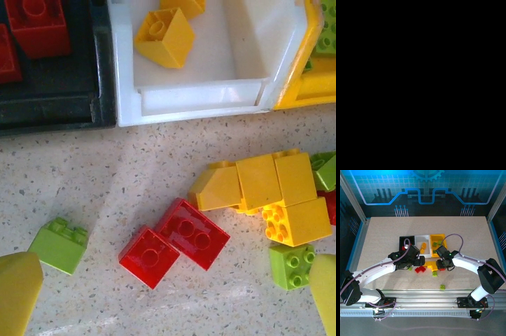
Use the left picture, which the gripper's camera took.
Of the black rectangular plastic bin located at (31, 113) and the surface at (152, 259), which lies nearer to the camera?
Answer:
black rectangular plastic bin located at (31, 113)
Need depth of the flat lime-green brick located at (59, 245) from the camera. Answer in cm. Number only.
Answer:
17.2
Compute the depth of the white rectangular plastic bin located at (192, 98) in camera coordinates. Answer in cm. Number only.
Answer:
18.8
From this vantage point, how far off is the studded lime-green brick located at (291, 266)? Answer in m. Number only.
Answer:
0.219
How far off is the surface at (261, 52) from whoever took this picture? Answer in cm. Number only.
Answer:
19.9
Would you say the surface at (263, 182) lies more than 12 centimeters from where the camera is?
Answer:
Yep
